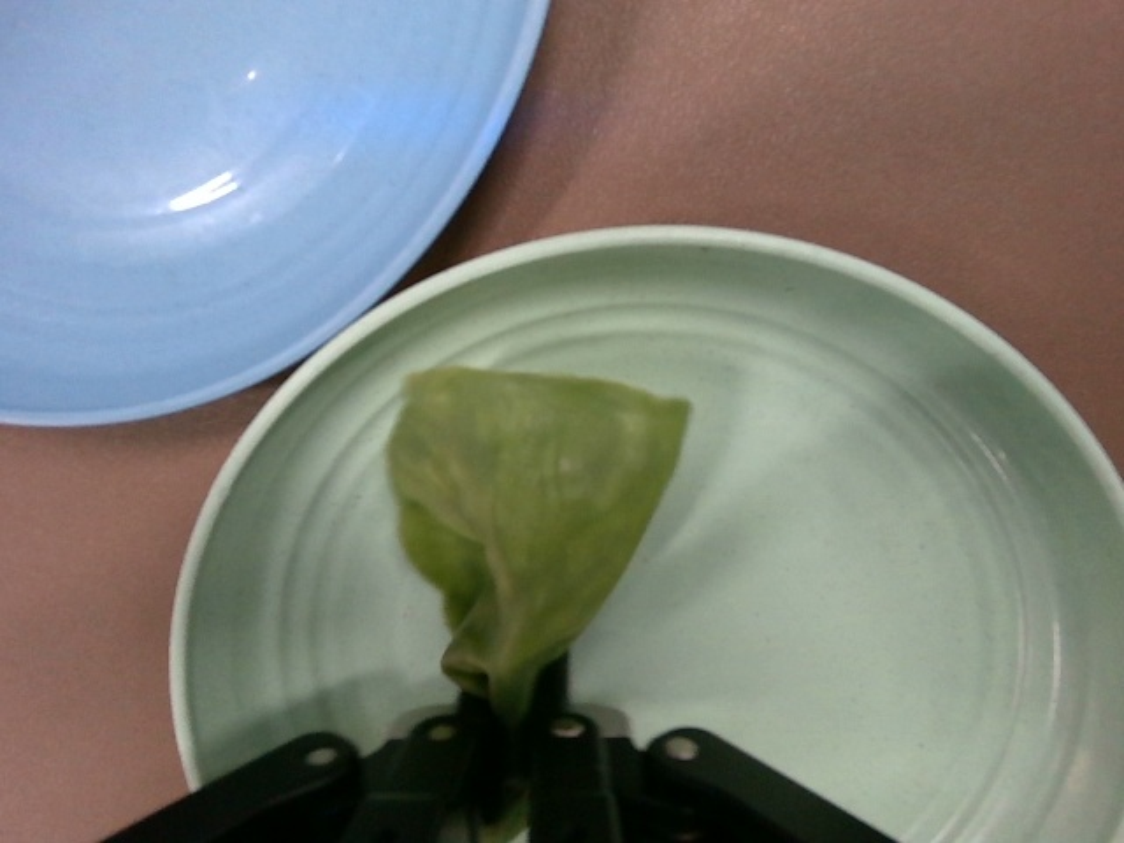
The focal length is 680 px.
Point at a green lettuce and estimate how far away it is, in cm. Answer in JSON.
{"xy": [525, 499], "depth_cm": 12.6}
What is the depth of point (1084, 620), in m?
0.136
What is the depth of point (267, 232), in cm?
13.7
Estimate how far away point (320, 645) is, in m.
0.148
